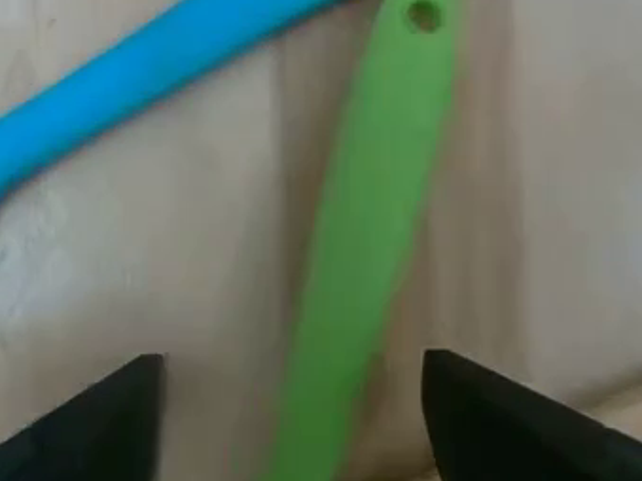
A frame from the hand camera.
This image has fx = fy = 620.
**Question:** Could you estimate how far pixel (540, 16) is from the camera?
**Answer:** Relative to the camera, pixel (540, 16) sits at a depth of 12.8 cm.

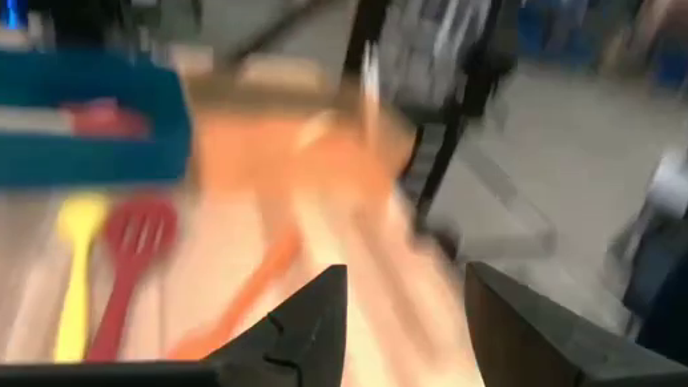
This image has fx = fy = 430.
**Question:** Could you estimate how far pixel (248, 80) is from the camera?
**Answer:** Relative to the camera, pixel (248, 80) sits at a depth of 59.1 cm.

